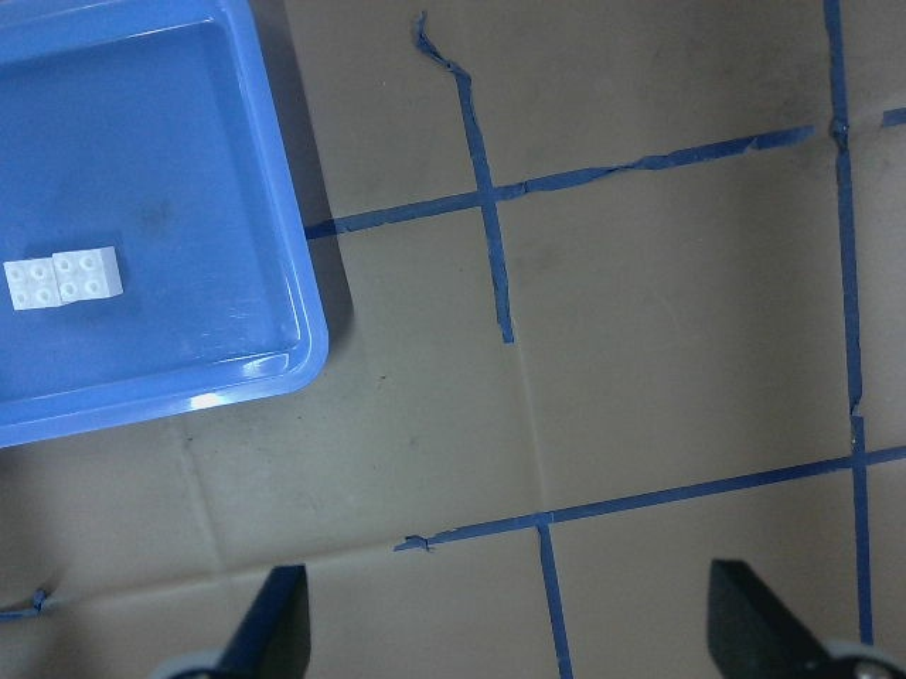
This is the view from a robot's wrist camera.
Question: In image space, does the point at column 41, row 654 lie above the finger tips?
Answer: No.

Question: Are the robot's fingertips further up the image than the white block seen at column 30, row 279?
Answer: No.

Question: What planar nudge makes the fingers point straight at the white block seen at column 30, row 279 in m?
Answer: Left by 0.29 meters, up by 0.07 meters.

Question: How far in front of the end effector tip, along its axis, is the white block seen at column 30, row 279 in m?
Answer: About 0.27 meters.

